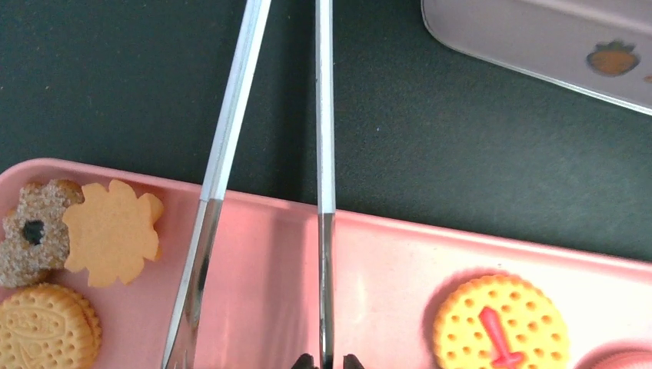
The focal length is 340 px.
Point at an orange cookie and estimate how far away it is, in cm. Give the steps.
Position in the image: (109, 222)
Endpoints: (113, 180), (113, 281)
Size in the image = 281 - 180 = 101 px
Real size ≈ 4.0 cm
Distance from the camera = focal length × real size / size in the image = 340 × 4.0 / 101 = 13.5 cm
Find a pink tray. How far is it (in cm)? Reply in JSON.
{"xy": [404, 260], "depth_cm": 13.1}
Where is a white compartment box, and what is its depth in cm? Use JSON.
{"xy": [576, 42], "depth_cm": 9.7}
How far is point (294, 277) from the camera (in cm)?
13.7
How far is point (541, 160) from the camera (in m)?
0.13
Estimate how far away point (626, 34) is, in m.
0.09
